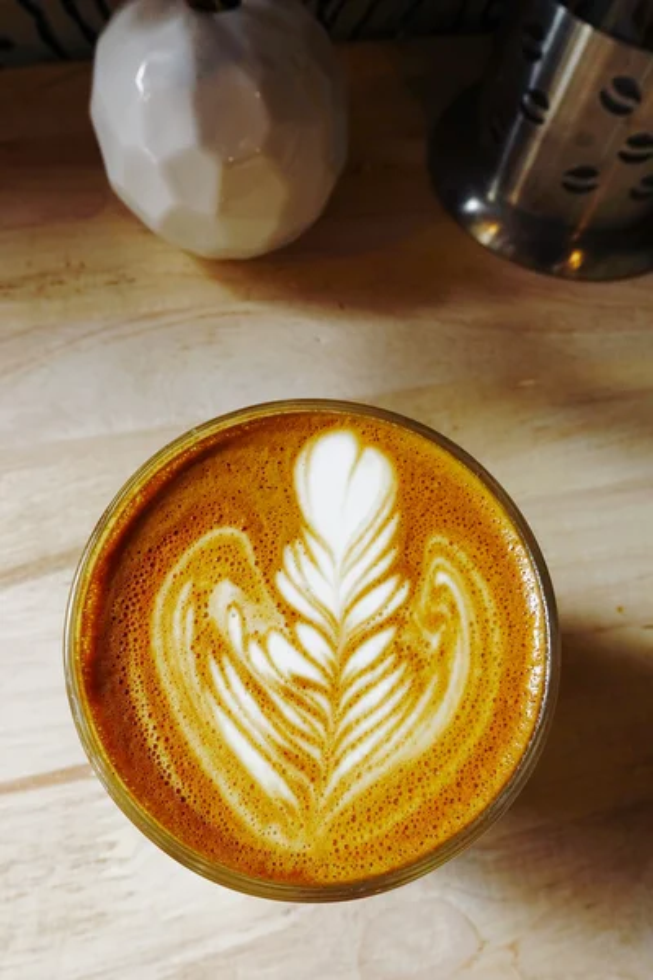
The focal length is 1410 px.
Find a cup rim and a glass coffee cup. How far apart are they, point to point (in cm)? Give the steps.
Cup rim: at (167, 835), depth ≈ 23.2 cm
Glass coffee cup: at (310, 650), depth ≈ 24.6 cm
Gap in the image plane ≈ 3.7 cm
Depth gap = 24.6 - 23.2 = 1.4 cm
Straight-line distance = √(gap in the image plane² + depth gap²) = √(3.7² + 1.4²) = 4.0 cm
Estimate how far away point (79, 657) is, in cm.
24.1
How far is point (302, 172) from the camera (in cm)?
27.9
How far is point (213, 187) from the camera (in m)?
0.27
